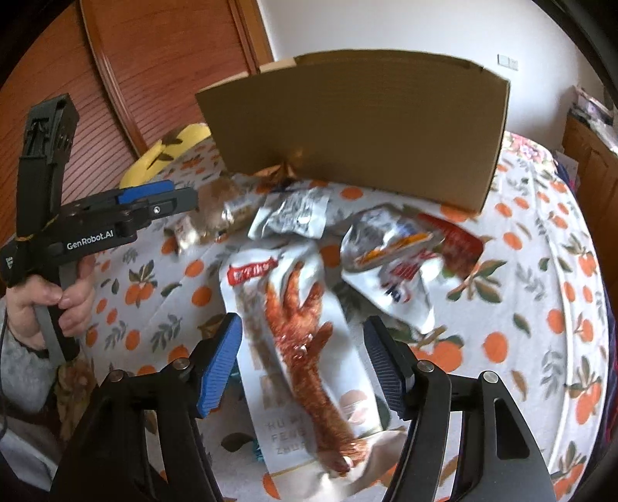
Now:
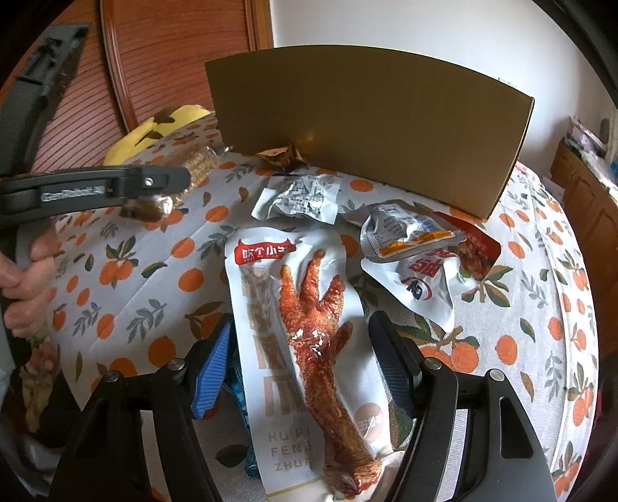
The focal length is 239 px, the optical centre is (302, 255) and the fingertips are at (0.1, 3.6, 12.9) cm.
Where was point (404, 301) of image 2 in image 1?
[381, 305]
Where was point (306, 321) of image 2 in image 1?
[288, 326]
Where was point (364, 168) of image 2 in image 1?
[354, 176]
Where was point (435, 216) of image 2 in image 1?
[418, 218]
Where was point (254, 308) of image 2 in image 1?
[248, 320]
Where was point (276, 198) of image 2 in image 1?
[269, 217]
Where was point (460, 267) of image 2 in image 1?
[444, 267]
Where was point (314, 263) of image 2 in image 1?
[294, 275]
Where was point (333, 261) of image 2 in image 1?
[314, 272]
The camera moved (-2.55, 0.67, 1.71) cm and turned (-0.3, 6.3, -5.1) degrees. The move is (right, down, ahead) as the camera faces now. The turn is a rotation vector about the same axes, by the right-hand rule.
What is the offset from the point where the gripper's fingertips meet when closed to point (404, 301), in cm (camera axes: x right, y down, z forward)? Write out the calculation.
Same point in image 1: (381, 305)
Lens distortion: small
With the camera's turn undone = (381, 305) rotated by (0.3, -6.3, 5.1) degrees = (348, 308)
Shift in x = 348 - 404 = -56 px
Pixels from centre = 348 - 302 = 46 px
Depth = (focal length * move right - pixels from centre * move ahead) / shift = (239 * (-2.55) - 46 * 1.71) / (-56) = (-609.45 - 78.66) / (-56) = -688.11 / (-56) = 12.3 cm
Right of the camera: about 5.7 cm
Down from the camera: about 2.6 cm
Offset = (right, down, depth) - fingertips = (5.7, 2.6, 12.3) - (0.1, 3.6, 12.9) = (5.6, -1.0, -0.6) cm
Would closing now pinch that exact spot? no
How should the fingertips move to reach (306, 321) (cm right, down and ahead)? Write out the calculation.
Same point in image 1: (288, 326)
Lens distortion: small
With the camera's turn undone = (288, 326) rotated by (0.3, -6.3, 5.1) degrees = (255, 323)
Shift in x = 255 - 306 = -51 px
Pixels from centre = 255 - 302 = -47 px
Depth = (focal length * move right - pixels from centre * move ahead) / shift = (239 * (-2.55) - (-47) * 1.71) / (-51) = (-609.45 - (-80.37)) / (-51) = -529.08 / (-51) = 10.4 cm
Right of the camera = (x - centre x) * depth / focal length = (306 - 302) * 10.4 / 239 = 0.2 cm
Down from the camera = (y - centre y) * depth / focal length = (321 - 255) * 10.4 / 239 = 2.9 cm
Offset = (right, down, depth) - fingertips = (0.2, 2.9, 10.4) - (0.1, 3.6, 12.9) = (0.1, -0.7, -2.5) cm
Would closing now pinch that exact spot? maybe
